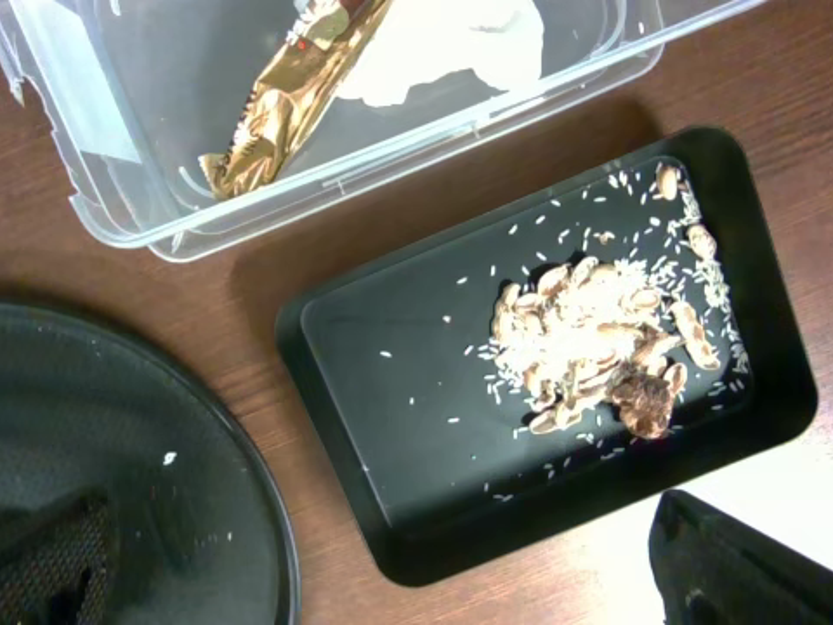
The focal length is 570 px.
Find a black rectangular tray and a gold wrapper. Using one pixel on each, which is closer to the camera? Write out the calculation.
Black rectangular tray: at (432, 460), depth ≈ 35.5 cm
Gold wrapper: at (328, 37), depth ≈ 26.9 cm
Compare the depths: 26.9 < 35.5
Answer: gold wrapper
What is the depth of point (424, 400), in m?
0.350
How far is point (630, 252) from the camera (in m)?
0.339
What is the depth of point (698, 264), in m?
0.339
